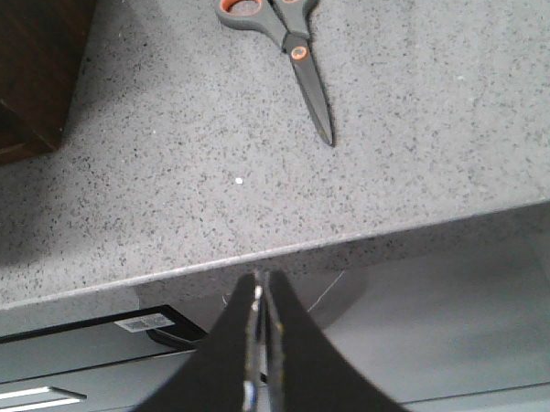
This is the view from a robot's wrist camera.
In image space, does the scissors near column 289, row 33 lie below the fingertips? No.
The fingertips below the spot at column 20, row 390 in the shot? No.
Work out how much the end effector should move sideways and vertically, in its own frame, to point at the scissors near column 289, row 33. It's 2.3 cm to the right and 5.9 cm up.
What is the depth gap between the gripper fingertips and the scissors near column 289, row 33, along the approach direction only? It's 24.4 cm.
